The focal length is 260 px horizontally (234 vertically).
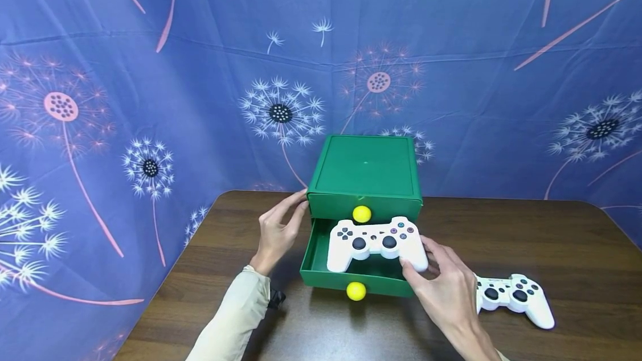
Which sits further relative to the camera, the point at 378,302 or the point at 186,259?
the point at 186,259

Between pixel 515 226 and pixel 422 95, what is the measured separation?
1.387 ft

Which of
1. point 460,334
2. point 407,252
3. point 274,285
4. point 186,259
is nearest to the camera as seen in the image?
point 460,334

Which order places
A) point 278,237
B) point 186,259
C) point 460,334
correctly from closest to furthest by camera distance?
1. point 460,334
2. point 278,237
3. point 186,259

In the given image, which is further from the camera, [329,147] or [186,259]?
[186,259]

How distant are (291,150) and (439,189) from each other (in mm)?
405

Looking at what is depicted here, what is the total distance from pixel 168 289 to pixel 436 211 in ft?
2.156

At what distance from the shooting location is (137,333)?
488 millimetres

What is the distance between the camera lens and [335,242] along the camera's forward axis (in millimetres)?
422

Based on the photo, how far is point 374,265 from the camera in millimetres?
478

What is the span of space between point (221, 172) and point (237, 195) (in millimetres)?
89

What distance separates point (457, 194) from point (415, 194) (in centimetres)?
36.1

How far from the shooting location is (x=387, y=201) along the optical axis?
1.392 ft

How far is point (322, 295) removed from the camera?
0.516m

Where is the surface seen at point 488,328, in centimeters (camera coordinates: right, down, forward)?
(29.6, 29.0, 45.1)

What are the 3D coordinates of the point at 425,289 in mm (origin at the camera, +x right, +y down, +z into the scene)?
(138, 160, 342)

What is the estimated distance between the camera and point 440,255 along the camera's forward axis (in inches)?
13.72

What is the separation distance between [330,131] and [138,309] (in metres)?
0.542

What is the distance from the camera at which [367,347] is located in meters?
0.438

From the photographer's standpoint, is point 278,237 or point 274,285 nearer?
point 278,237

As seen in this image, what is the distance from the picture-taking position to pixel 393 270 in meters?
0.474

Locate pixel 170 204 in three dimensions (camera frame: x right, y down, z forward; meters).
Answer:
(-0.339, 0.061, 0.606)

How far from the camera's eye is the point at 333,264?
0.419 metres
